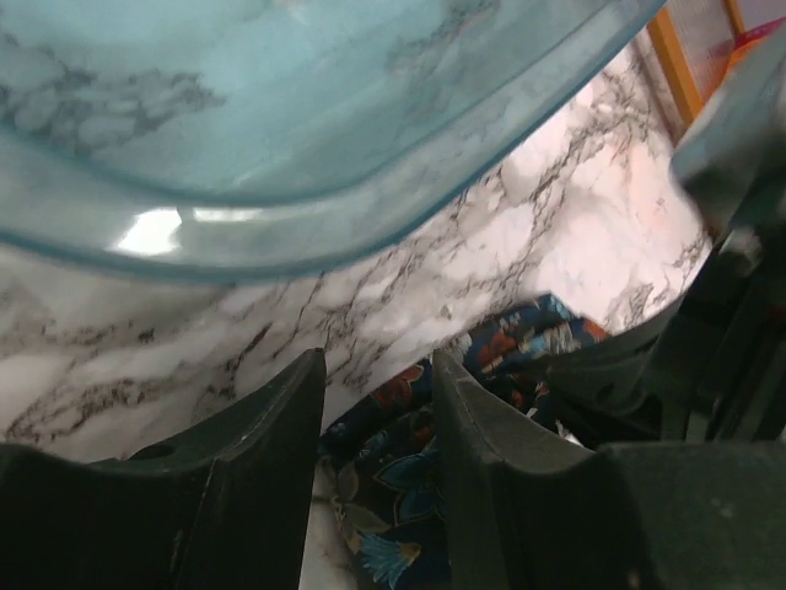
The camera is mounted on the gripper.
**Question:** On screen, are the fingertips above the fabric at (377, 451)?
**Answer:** Yes

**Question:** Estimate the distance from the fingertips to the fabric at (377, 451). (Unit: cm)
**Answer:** Roughly 4.0 centimetres

